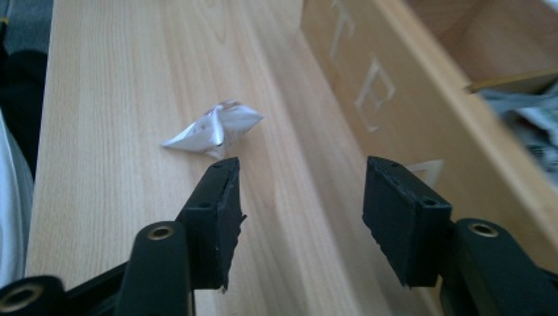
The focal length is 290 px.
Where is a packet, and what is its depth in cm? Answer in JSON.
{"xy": [213, 128], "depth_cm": 14.0}
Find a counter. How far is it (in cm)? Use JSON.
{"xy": [133, 79], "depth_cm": 20.0}
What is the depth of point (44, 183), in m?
0.16
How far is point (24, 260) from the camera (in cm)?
15.8
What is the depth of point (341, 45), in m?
0.17
